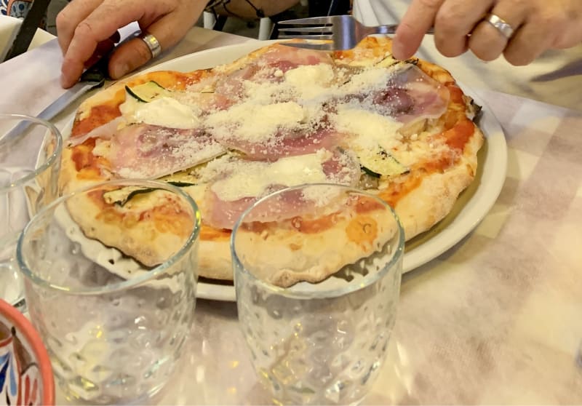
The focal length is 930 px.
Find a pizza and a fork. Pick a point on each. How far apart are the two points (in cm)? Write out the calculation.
Pizza: at (272, 142), depth ≈ 65.6 cm
Fork: at (332, 31), depth ≈ 71.7 cm
Gap in the image plane ≈ 10.1 cm
Depth gap = 71.7 − 65.6 = 6.1 cm
Total distance = √(gap in the image plane² + depth gap²) = √(10.1² + 6.1²) = 11.8 cm
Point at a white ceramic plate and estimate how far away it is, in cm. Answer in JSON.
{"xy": [424, 241], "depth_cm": 58.5}
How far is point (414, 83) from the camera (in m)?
0.709
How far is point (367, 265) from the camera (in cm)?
53.9
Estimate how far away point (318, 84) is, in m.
0.732
